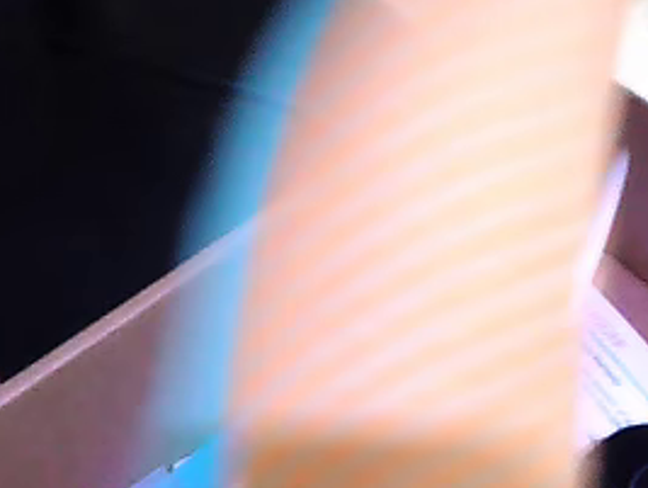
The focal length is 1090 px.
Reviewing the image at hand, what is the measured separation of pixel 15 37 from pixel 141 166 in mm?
87

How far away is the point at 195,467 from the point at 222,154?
0.113 meters

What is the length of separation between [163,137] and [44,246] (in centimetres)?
5.6

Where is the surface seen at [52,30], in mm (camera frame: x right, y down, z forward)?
(-98, -77, 403)

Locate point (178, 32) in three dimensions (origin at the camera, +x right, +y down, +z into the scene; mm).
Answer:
(-53, -76, 403)

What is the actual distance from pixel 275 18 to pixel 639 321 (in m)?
0.175

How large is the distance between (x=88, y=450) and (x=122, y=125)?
139mm

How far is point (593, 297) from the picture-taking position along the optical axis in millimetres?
318

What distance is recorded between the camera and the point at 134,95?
38.5 cm

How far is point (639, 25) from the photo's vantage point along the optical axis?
386 mm

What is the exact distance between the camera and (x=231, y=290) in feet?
0.877

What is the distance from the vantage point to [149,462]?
29.5 cm

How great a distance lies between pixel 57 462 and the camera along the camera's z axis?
10.56 inches

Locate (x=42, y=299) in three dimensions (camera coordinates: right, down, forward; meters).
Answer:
(-0.086, 0.017, 0.335)

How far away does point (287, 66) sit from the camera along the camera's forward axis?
38.5cm

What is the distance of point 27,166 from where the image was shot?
0.370 m

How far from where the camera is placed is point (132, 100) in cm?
38.3
